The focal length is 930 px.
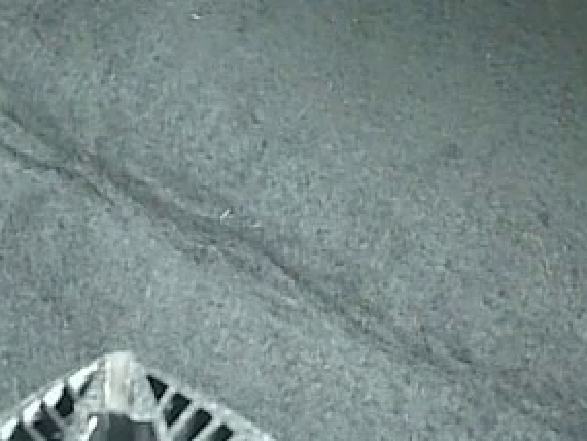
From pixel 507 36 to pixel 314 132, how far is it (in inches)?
2.94

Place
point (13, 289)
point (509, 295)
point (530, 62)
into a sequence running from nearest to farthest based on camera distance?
point (13, 289)
point (509, 295)
point (530, 62)

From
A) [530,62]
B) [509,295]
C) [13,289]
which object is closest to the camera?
[13,289]

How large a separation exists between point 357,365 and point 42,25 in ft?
0.352

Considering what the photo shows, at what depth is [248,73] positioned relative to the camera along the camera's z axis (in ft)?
0.763

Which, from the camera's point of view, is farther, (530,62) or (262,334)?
(530,62)

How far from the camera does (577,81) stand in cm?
27.2

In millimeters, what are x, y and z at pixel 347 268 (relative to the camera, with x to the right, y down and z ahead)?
(12, 11, 215)

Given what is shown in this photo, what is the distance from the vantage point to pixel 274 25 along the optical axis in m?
0.243

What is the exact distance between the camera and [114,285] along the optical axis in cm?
19.2

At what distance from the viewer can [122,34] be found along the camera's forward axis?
0.739 feet

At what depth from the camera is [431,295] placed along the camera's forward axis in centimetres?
21.9

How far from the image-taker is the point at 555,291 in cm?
23.2

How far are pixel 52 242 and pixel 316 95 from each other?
0.080 metres

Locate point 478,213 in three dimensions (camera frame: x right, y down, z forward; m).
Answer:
(0.046, -0.002, 0.236)

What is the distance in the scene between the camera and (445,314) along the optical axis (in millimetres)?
218

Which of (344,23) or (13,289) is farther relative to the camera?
(344,23)

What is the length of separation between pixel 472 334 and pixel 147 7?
4.40 inches

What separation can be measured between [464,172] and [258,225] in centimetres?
6.1

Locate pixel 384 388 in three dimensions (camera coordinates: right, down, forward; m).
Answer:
(0.020, 0.037, 0.203)

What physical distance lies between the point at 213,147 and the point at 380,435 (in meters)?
0.076

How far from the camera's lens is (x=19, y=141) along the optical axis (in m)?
0.201

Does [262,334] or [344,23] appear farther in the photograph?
[344,23]
